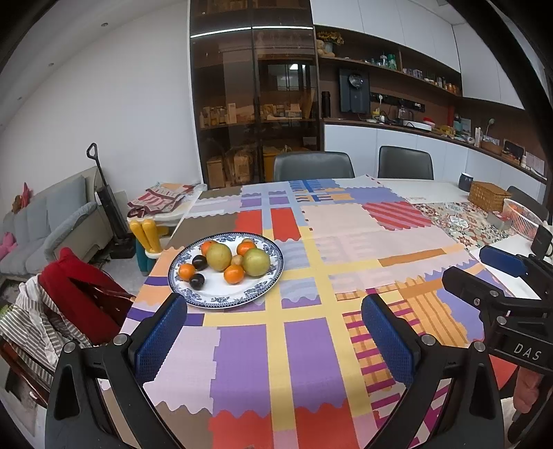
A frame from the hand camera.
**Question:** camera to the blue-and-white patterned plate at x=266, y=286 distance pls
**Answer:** 330 mm

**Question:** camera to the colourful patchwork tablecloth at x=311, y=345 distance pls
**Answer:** 248 mm

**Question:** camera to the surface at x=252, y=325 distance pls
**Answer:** 283 mm

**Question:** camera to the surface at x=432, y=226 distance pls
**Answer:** 480 mm

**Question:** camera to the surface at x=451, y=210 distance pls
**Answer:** 568 mm

